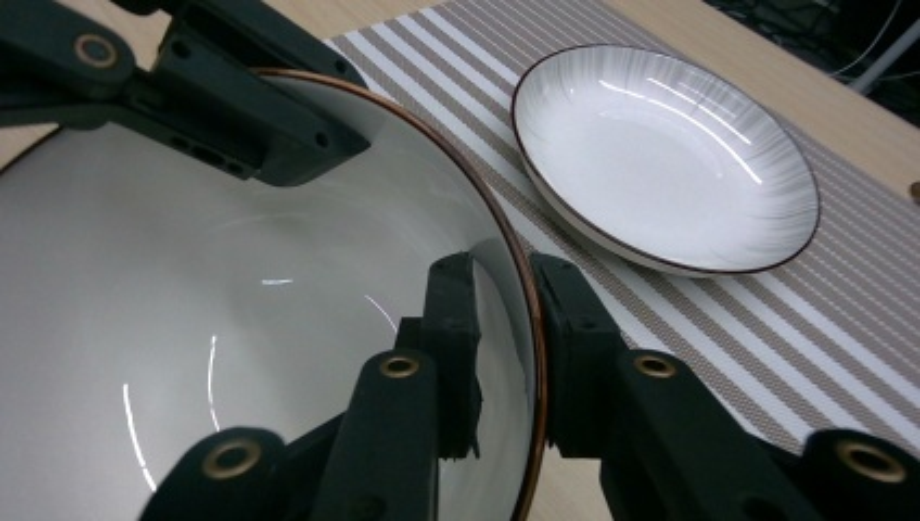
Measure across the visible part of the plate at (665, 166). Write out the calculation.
Real span: about 17.7 cm
Edge pixels: (517, 90), (810, 236)
Span in pixels = sqrt((810 - 517)^2 + (236 - 90)^2) = 327 px
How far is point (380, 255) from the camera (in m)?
0.124
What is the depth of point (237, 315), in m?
0.135
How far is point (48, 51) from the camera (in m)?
0.066
